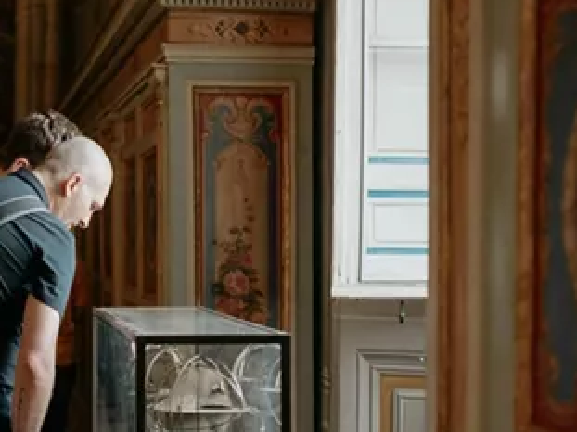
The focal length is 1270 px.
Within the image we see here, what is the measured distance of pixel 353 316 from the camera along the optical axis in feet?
16.4

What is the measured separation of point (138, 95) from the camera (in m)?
6.22

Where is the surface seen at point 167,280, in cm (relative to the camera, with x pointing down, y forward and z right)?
(27, 531, -51)

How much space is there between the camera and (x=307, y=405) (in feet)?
17.3

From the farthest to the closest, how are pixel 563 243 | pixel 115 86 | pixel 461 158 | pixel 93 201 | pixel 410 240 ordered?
pixel 115 86
pixel 410 240
pixel 93 201
pixel 461 158
pixel 563 243

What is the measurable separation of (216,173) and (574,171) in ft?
11.0

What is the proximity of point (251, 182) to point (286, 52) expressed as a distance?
57cm

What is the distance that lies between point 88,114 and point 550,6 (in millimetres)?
7189

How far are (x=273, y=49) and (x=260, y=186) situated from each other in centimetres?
58

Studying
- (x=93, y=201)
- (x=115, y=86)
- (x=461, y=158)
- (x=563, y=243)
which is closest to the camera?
(x=563, y=243)

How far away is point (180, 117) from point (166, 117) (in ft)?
0.22

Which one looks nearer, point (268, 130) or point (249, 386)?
point (249, 386)

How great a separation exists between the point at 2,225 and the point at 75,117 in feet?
23.4

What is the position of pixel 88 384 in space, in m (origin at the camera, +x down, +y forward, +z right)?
(1.12, 8.37, -1.33)

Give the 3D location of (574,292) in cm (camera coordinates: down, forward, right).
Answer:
(12, 208, 46)

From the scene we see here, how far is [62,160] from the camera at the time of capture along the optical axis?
11.0 feet

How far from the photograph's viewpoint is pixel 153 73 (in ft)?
17.9

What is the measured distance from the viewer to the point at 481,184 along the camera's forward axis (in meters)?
2.40

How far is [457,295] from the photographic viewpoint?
2.60 metres

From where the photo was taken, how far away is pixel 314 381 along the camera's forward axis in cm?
529

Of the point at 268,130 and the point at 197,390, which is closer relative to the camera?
the point at 197,390

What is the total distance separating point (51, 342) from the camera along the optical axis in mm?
3027
